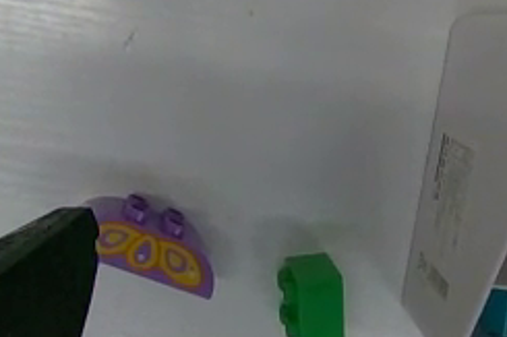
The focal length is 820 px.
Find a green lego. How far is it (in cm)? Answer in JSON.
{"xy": [311, 311], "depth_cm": 33.7}
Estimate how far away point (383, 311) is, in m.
0.379
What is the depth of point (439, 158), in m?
0.351
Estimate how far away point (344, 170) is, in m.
0.363
